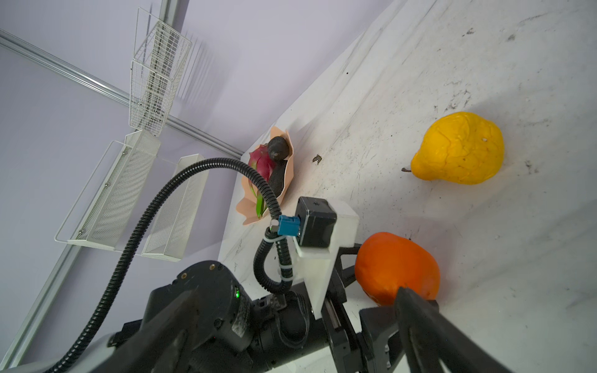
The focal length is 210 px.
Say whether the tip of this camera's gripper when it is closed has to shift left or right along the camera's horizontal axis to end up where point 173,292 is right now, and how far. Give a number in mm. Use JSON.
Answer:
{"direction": "left", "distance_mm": 89}

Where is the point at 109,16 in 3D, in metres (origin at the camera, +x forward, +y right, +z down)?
(0.512, -0.454, -0.381)

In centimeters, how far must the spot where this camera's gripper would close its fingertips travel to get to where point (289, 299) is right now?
11.2

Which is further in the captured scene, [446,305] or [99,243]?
[99,243]

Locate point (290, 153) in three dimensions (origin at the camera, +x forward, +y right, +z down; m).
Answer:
(0.498, -0.009, -0.065)

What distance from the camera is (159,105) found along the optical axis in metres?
0.668

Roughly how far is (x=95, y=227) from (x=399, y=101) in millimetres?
747

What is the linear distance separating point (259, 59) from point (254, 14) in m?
0.108

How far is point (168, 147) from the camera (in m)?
0.787

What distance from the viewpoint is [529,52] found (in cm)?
22.1

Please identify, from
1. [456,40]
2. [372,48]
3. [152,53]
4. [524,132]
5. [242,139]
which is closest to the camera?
[524,132]

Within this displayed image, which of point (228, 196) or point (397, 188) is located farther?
point (228, 196)

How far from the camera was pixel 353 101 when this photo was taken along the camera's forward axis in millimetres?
434

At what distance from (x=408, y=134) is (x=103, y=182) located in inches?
30.72

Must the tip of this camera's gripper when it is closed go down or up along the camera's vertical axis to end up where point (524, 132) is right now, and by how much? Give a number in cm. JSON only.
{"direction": "up", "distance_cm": 9.6}

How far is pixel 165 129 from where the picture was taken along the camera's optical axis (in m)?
0.792

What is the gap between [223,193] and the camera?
0.907 meters

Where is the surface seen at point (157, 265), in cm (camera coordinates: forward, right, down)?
(69.2, -45.4, 25.5)

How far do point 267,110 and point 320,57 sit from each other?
25.8 cm

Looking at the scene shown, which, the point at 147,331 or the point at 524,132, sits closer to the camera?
the point at 147,331

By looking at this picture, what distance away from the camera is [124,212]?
23.72 inches

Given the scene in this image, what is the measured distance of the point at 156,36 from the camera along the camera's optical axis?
501 mm

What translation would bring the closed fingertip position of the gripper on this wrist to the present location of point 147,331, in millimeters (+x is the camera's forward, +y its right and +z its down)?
(-23, -51, -3)

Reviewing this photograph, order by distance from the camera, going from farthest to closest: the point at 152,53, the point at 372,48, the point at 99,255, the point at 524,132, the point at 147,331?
the point at 99,255 → the point at 152,53 → the point at 372,48 → the point at 524,132 → the point at 147,331

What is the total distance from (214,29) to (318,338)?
0.670 meters

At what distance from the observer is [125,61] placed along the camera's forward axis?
23.67 inches

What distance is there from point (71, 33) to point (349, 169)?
2.550 ft
